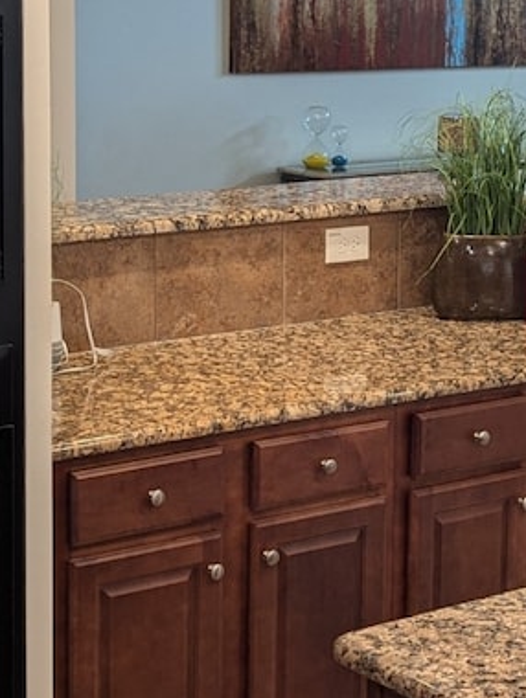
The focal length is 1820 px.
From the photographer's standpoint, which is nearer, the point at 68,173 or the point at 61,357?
the point at 61,357

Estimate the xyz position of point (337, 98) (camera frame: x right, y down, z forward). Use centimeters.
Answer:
(30, -102, 740)

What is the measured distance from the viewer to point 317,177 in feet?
23.5

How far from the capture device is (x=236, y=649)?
3.44 m

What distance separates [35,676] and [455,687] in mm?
1400

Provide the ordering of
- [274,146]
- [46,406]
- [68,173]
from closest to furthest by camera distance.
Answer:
1. [46,406]
2. [68,173]
3. [274,146]

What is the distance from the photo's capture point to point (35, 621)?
311 centimetres

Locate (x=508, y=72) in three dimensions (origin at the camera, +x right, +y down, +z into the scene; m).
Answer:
(1.07, -1.21, 7.86)

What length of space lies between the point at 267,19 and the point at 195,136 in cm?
55

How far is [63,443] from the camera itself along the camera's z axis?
3.15 meters

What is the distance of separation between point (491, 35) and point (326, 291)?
4014mm

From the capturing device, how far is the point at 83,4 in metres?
6.75

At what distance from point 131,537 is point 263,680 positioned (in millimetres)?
418

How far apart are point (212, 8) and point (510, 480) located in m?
3.72

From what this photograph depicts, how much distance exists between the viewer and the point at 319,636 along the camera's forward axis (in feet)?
11.6

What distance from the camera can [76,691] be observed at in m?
3.26

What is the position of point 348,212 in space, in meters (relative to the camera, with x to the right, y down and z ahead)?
(0.19, -0.30, 3.98)

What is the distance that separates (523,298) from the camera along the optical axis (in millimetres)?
4128

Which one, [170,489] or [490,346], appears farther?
[490,346]

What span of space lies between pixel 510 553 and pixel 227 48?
373 centimetres

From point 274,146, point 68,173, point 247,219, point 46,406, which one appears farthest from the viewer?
point 274,146

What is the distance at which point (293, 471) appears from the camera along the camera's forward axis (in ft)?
11.3

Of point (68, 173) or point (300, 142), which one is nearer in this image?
point (68, 173)
